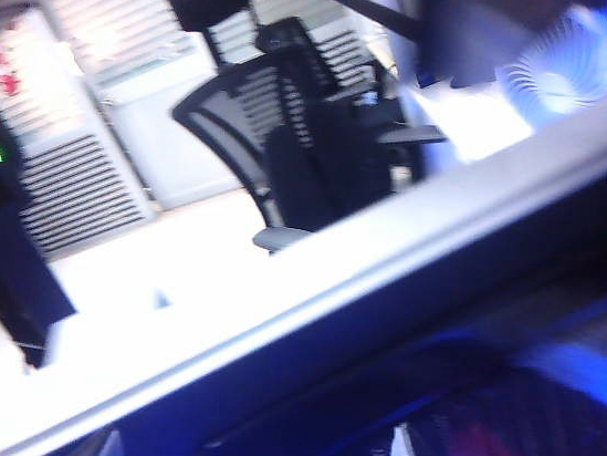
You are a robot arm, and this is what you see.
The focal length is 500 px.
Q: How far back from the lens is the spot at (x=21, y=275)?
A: It's roughly 338 mm from the lens.
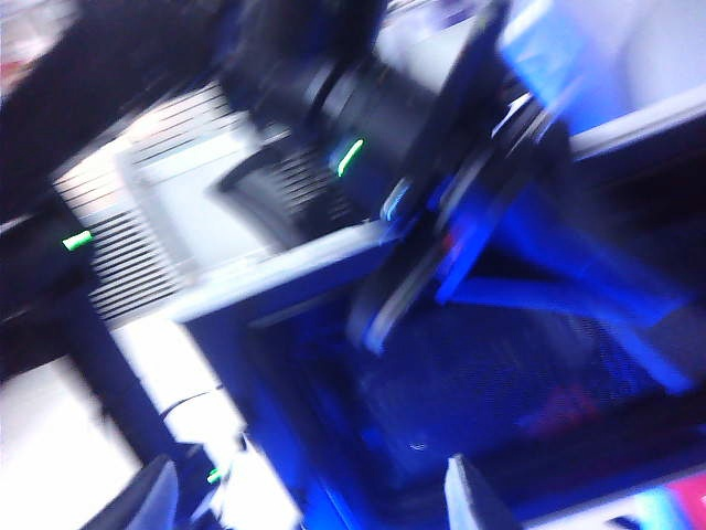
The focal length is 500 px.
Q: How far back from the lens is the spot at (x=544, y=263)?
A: It's roughly 194 mm from the lens.
